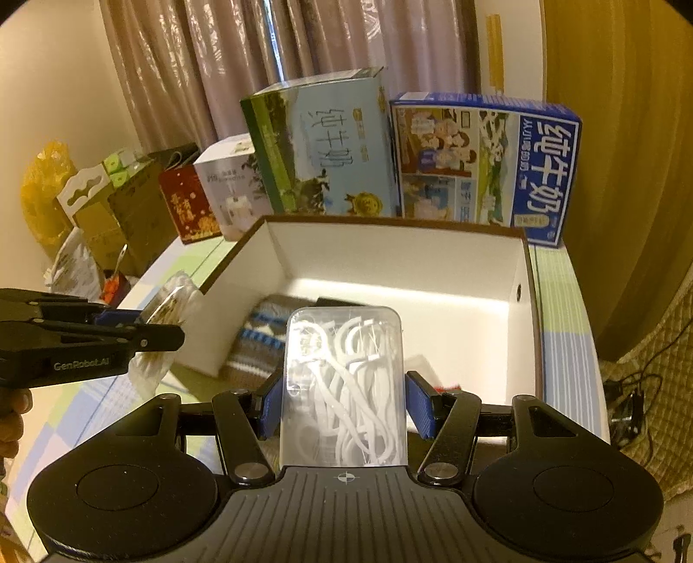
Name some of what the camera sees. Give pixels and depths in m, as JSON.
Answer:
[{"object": "milk cartons", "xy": [485, 165], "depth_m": 0.416}]

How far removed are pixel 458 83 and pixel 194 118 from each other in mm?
1235

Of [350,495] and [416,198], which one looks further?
[416,198]

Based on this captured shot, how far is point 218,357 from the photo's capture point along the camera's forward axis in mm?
377

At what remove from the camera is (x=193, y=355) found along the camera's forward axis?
0.33 meters

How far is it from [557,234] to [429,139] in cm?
25.7

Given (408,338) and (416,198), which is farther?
(416,198)

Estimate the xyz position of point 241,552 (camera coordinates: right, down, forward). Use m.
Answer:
(-0.016, 0.038, 0.036)

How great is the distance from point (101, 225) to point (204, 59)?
89.1 cm

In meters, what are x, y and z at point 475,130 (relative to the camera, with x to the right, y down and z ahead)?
(0.182, -0.238, 0.385)

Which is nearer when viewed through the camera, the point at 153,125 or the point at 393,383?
the point at 393,383

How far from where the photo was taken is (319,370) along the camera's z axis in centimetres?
12.9

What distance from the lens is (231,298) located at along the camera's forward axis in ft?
1.29

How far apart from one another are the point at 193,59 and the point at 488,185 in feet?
4.94

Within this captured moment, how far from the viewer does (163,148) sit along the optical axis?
1567 millimetres

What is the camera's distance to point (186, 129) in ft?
4.62

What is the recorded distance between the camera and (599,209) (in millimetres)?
471

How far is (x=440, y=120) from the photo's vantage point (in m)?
0.39
